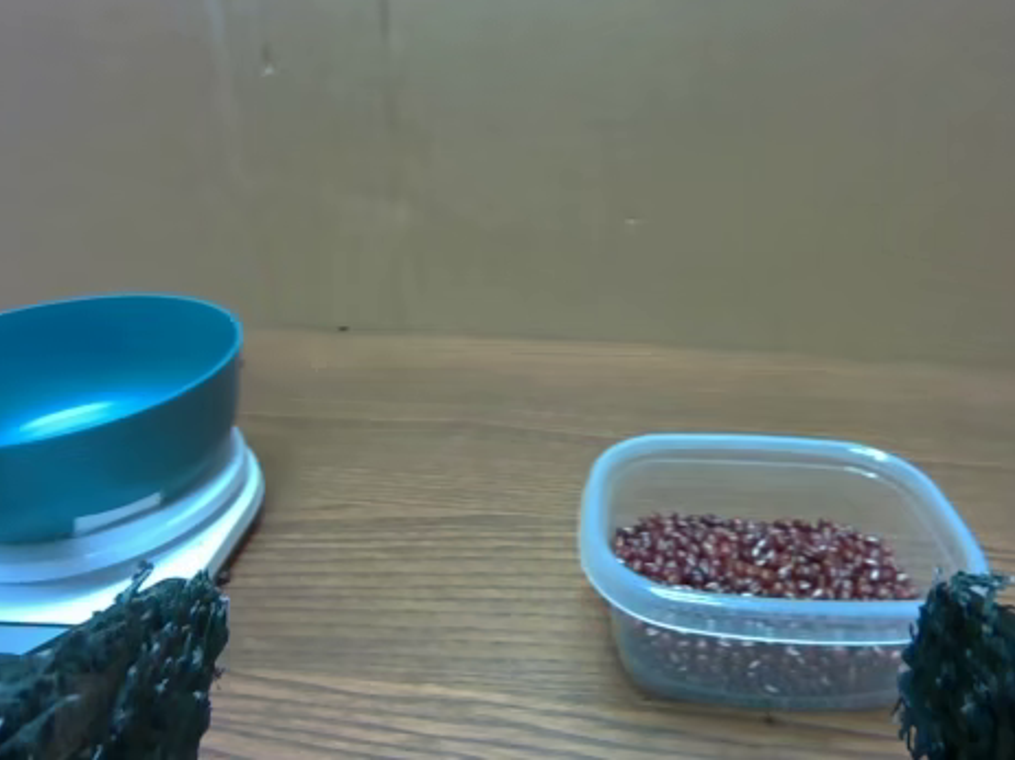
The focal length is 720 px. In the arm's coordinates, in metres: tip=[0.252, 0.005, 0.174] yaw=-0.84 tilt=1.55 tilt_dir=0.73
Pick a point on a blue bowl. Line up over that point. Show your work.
Blue bowl: pixel (58, 406)
Going straight down, the gripper lands: below the image
Offset right in the image ≈ -0.291 m
Offset up in the image ≈ 0.277 m
Image right, in the arm's axes = (cos(yaw), sin(yaw)) = (cos(-0.84), sin(-0.84)) = (0.667, -0.745)
Image up, in the arm's axes = (-sin(yaw), cos(yaw)) = (0.745, 0.667)
Move = offset right × image right + offset up × image up = -0.291 × (0.667, -0.745) + 0.277 × (0.745, 0.667) = (0.012, 0.402) m
Goal = tip + move = (0.252, 0.005) + (0.012, 0.402) = (0.264, 0.407) m
Length of the move = √(0.012² + 0.402²) = 0.402 m
Lined up to begin with (within 0.02 m)? 0.402 ≥ 0.02, so no
